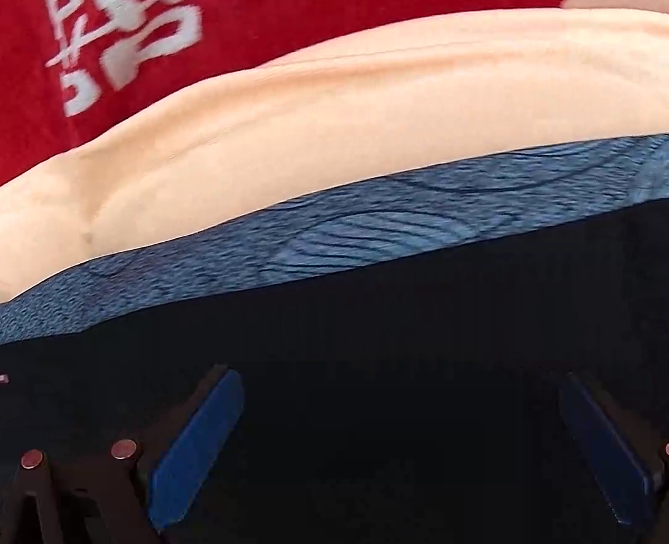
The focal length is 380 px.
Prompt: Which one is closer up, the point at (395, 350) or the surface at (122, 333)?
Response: The point at (395, 350).

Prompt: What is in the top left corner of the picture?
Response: red fabric with white markings

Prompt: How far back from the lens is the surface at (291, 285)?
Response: 218 mm.

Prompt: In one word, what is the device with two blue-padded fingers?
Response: Gripper

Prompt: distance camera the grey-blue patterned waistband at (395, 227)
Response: 206 mm.

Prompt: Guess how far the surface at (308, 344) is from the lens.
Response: 211 mm.

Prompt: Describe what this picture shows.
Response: A gripper with blue-padded fingers is in front of layers of black, patterned grey-blue and peach material, with red fabric bearing white markings behind them.

